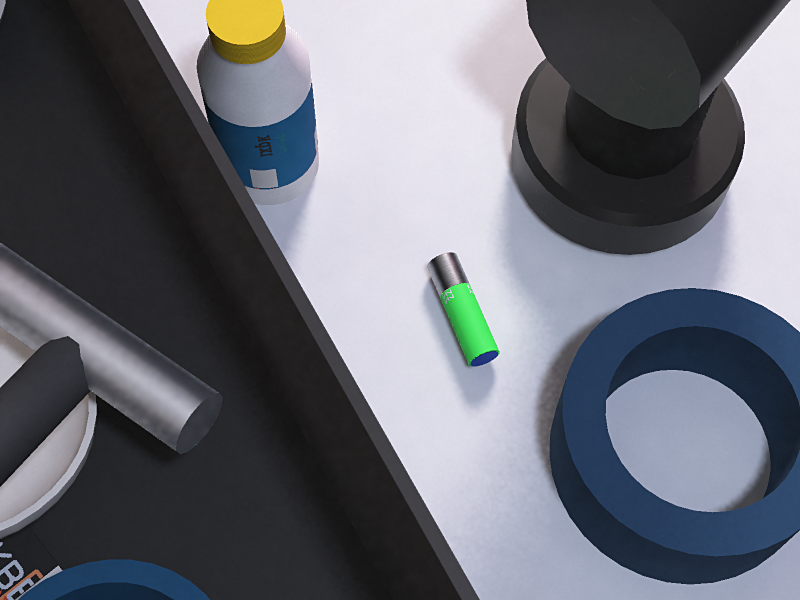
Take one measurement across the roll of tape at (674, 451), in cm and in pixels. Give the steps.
Actual size ≈ 11.7 cm
Endpoints: (674, 289), (674, 582)
Size in pixels = 582 - 289 = 293 px
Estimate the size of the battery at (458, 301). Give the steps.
Actual size ≈ 5.2 cm
Endpoints: (438, 255), (486, 362)
Size in pixels = √((486 - 438)² + (362 - 255)²) = 117 px
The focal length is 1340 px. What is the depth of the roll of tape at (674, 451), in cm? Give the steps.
Depth = focal length × actual size / size in pixels = 1340 × 11.7 / 293 = 53.5 cm
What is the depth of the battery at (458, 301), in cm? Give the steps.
Depth = focal length × actual size / size in pixels = 1340 × 5.2 / 117 = 59.6 cm
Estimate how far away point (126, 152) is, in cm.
61.7
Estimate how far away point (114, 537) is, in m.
0.543
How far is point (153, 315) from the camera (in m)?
0.583
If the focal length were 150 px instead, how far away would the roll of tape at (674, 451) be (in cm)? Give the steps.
Depth = focal length × actual size / size in pixels = 150 × 11.7 / 293 = 6.0 cm
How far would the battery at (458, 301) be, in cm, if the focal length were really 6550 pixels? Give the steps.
Depth = focal length × actual size / size in pixels = 6550 × 5.2 / 117 = 291.1 cm
